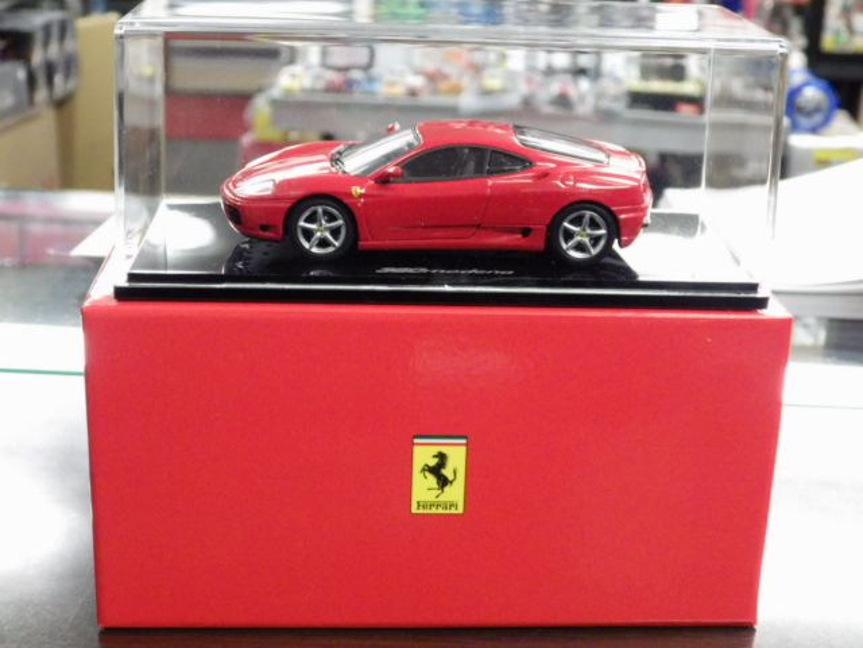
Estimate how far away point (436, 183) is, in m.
0.34
